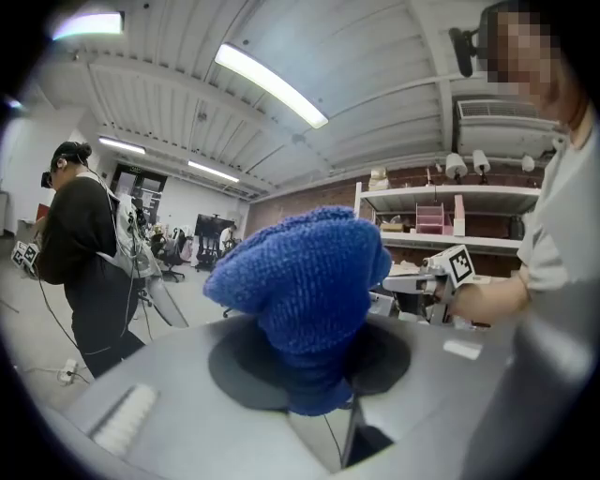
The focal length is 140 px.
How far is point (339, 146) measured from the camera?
79.76 inches

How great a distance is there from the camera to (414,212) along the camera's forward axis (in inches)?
59.79

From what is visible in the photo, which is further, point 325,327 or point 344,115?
point 344,115

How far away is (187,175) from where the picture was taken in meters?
3.336

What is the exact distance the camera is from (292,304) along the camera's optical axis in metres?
0.070

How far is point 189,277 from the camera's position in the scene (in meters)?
2.824

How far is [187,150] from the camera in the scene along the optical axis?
2.364 meters

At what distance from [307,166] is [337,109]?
1.493 m

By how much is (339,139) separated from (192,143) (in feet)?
9.531

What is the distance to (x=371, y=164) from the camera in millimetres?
1957

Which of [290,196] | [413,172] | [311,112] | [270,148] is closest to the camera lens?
[311,112]

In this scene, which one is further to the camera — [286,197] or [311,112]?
[286,197]

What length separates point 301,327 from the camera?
2.78 inches

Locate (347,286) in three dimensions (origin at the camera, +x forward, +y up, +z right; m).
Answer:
(0.073, -0.027, 0.024)

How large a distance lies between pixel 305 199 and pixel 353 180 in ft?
3.891

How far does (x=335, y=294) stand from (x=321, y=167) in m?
2.722

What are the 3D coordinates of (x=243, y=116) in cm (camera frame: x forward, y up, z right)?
(137.2, 152.4, -74.8)
